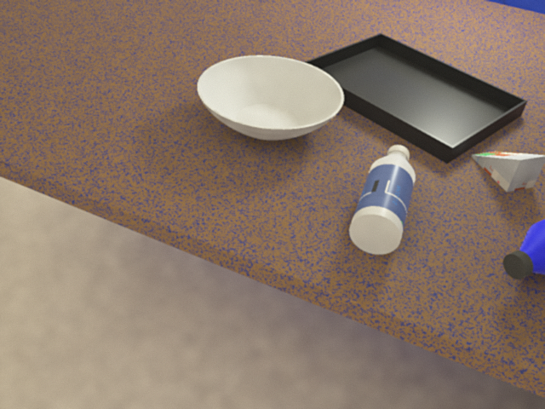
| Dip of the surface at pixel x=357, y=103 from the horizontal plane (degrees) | 90° |
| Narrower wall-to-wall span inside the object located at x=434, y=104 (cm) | 22 cm |
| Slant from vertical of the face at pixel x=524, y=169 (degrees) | 0° |
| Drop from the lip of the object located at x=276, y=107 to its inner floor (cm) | 5 cm |
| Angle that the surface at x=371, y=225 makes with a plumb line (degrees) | 0° |
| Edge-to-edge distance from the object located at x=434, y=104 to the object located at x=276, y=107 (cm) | 4 cm |
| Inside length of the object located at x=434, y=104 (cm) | 30 cm |
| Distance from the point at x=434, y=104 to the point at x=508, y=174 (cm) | 22 cm |
